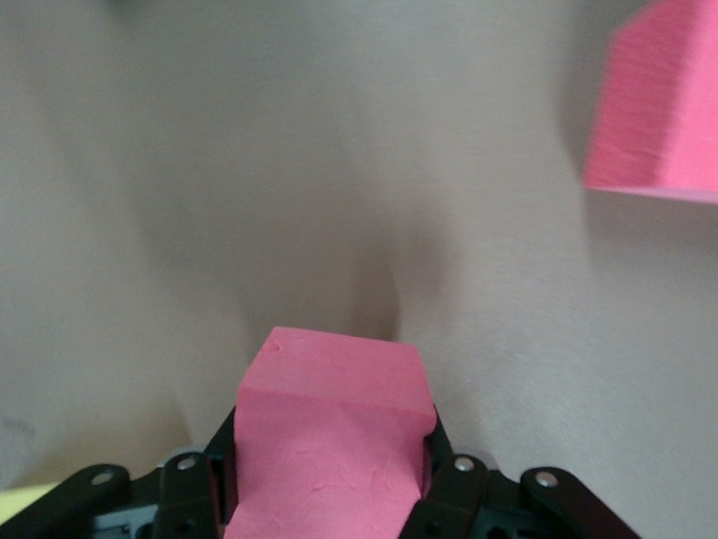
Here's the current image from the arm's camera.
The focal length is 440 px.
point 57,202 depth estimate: 215 mm
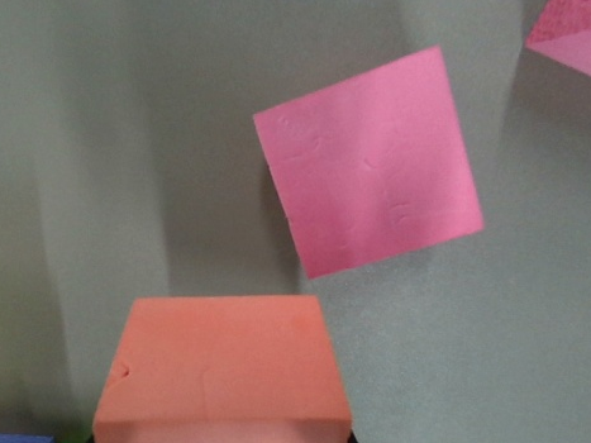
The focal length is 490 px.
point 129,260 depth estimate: 237 mm
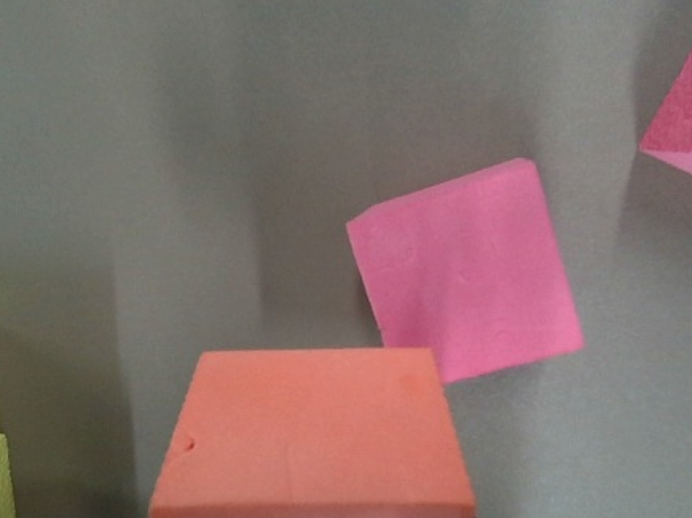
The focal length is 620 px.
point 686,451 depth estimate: 244 mm
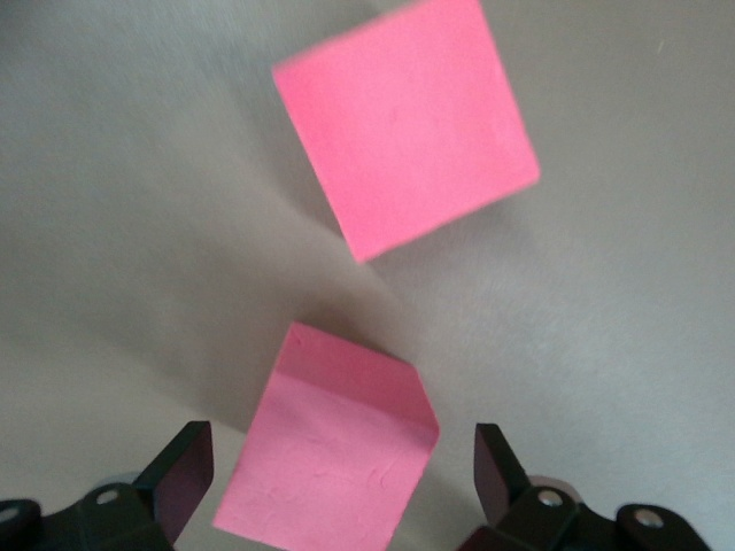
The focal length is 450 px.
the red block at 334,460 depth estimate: 145 mm
